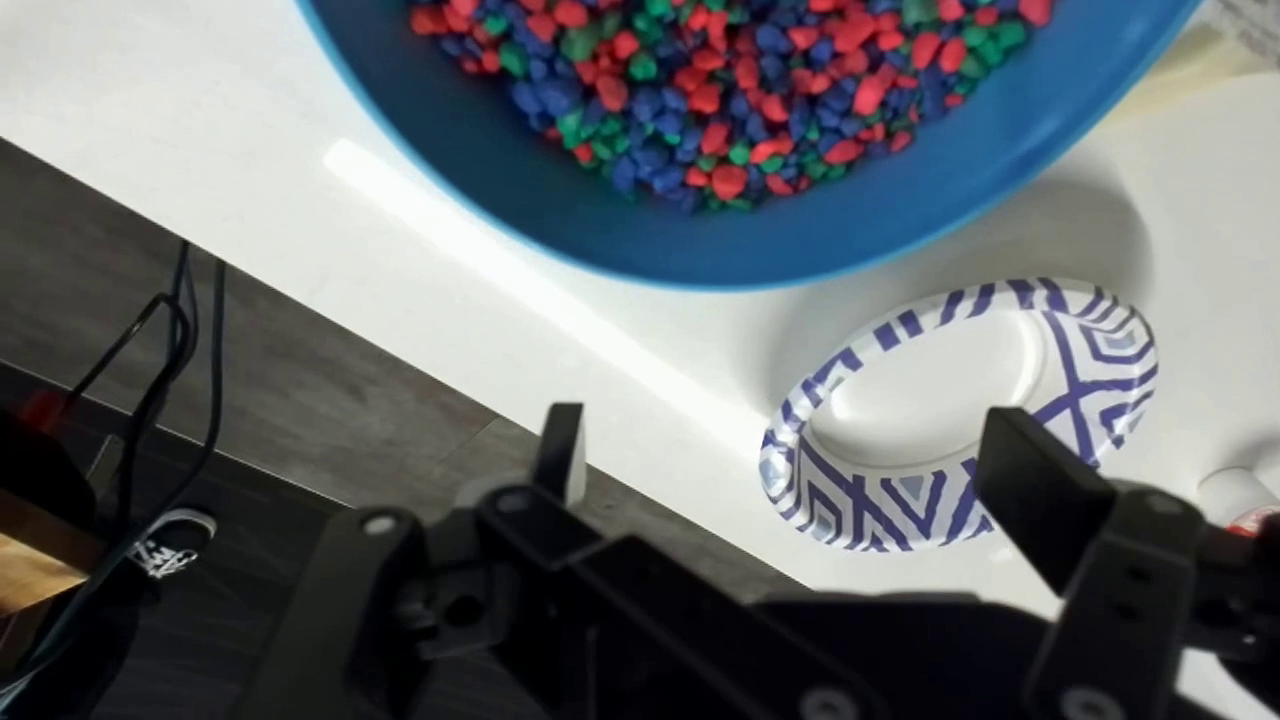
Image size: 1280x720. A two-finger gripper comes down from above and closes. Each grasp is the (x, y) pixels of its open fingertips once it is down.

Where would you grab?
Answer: [[741, 471], [836, 426]]

